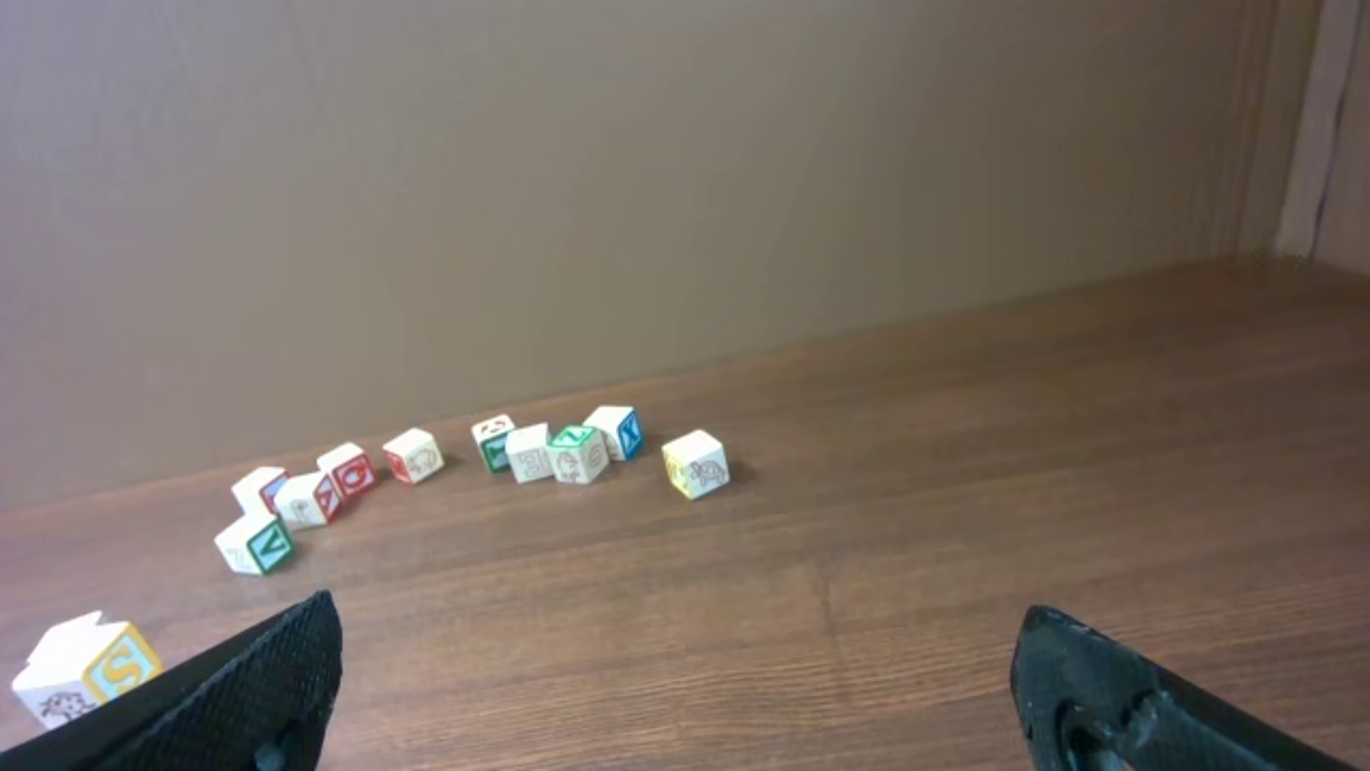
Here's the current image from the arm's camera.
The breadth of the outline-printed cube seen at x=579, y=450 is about 1.6 inches.
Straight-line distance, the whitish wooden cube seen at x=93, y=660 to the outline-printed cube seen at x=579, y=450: 10.8 inches.
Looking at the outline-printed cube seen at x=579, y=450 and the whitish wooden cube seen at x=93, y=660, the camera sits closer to the whitish wooden cube.
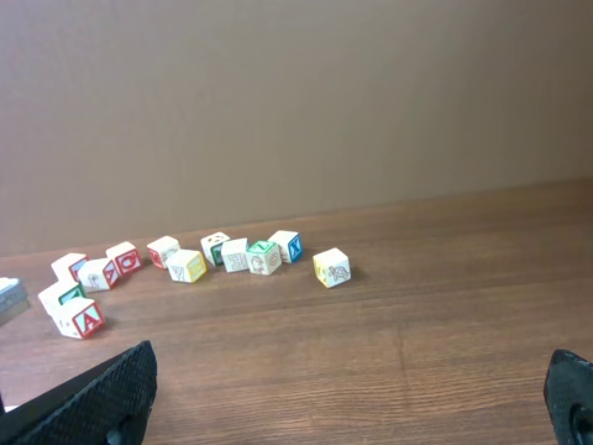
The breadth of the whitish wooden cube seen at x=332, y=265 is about 1.6 inches.
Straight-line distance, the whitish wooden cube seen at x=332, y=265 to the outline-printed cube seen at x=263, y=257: 3.6 inches.
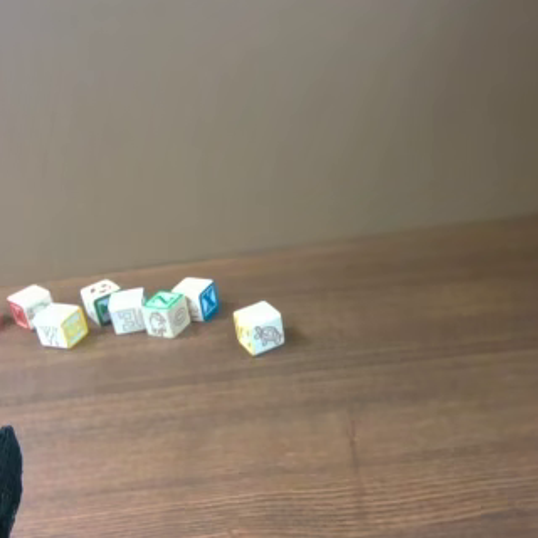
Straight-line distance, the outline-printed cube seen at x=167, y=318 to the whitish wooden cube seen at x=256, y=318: 3.4 inches.
